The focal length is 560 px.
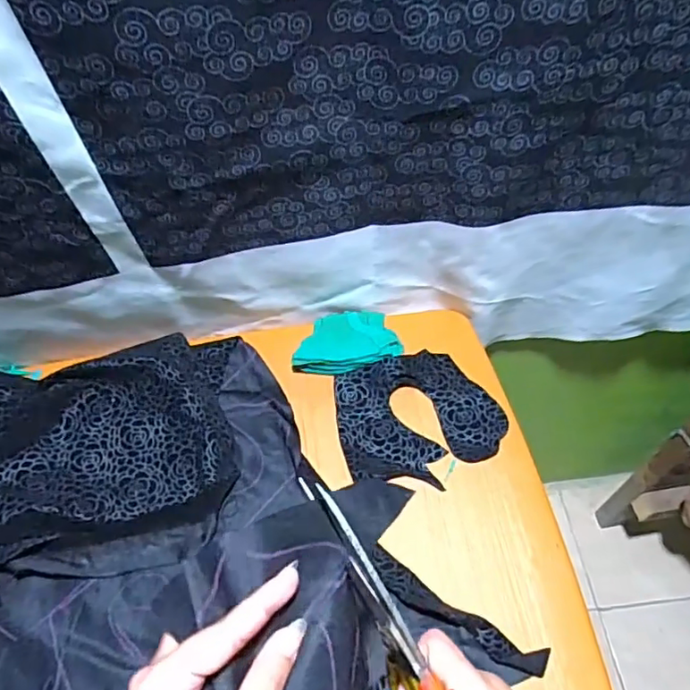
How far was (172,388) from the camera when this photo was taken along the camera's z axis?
22.87 inches

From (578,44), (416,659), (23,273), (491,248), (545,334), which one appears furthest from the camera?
(545,334)

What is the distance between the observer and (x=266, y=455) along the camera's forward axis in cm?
57.1

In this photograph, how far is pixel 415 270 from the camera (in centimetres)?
62.3

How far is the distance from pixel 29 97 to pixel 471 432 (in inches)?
18.53

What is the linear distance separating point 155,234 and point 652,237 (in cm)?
48.8

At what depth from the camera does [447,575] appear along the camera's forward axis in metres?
0.508

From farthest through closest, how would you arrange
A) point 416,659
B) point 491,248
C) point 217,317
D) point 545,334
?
point 545,334, point 217,317, point 491,248, point 416,659

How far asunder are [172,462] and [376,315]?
269 mm

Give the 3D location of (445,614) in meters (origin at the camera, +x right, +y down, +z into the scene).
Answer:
(0.083, 0.223, 0.467)

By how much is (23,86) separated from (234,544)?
323 millimetres

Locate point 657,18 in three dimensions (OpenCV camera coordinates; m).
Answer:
(0.219, -0.229, 0.395)

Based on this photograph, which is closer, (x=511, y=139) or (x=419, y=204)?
(x=511, y=139)

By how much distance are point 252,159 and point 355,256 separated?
165 millimetres

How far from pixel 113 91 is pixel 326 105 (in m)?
0.152

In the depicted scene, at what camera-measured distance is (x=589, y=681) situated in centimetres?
45.3

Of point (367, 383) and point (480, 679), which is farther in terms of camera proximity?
point (367, 383)

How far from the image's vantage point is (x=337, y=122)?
44.9cm

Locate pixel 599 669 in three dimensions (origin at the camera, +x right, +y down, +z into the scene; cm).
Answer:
(20.5, 26.2, 45.4)

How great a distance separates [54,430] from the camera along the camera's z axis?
563 millimetres

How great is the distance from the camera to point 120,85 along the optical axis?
38.0cm

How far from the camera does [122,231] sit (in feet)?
1.620

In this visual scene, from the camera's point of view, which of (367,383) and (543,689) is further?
(367,383)
